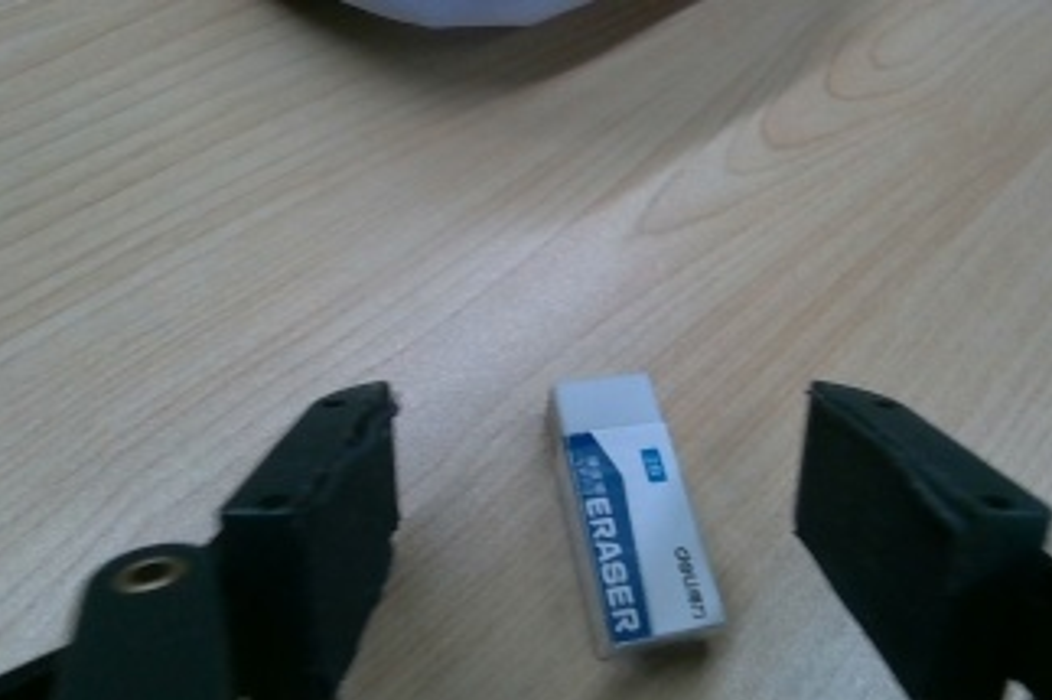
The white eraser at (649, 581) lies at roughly 10.2 centimetres from the camera.
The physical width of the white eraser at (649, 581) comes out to 1.8 centimetres.
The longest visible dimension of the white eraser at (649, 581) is 4.4 centimetres.
